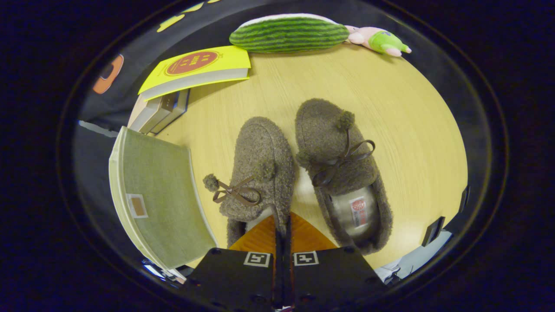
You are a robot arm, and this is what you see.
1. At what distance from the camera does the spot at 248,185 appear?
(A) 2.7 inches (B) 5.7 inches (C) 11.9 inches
B
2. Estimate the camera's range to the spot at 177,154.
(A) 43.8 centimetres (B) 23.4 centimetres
B
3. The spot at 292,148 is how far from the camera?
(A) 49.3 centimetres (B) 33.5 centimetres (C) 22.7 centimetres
C
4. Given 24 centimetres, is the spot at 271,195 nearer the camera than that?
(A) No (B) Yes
B
